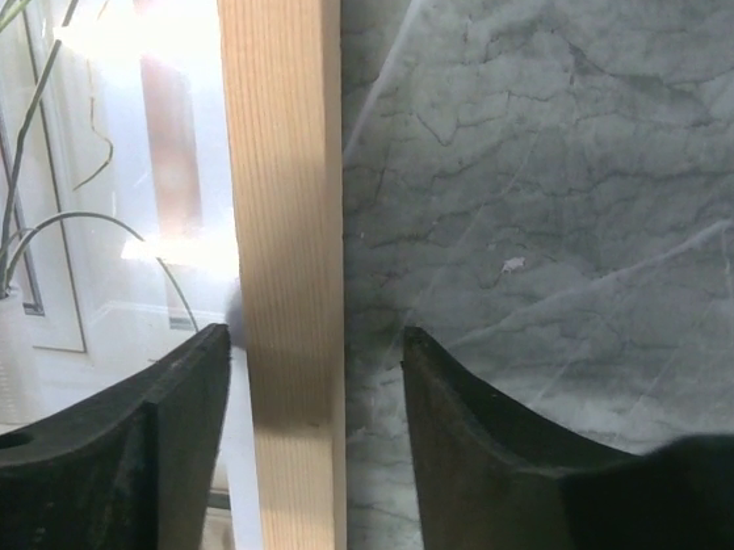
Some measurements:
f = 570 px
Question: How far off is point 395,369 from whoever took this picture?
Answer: 15.7 centimetres.

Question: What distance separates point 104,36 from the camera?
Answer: 12.6 centimetres.

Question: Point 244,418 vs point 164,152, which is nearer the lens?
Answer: Point 164,152.

